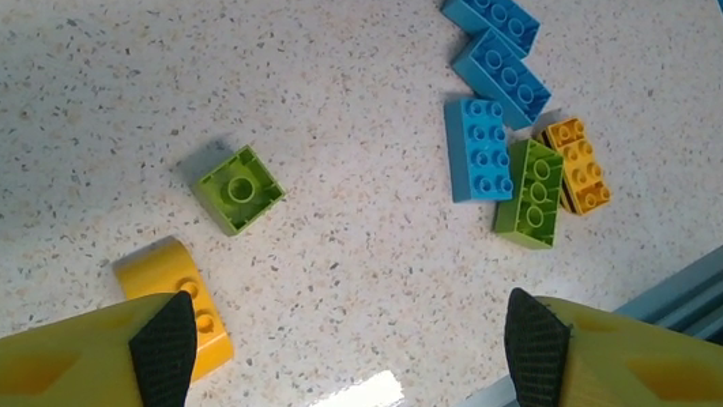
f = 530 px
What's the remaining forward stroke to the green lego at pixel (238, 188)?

150 mm.

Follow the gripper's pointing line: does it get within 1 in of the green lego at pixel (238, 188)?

No.

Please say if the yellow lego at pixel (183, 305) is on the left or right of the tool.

Left.

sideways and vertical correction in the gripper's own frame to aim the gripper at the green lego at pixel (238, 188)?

56 mm left / 72 mm down.

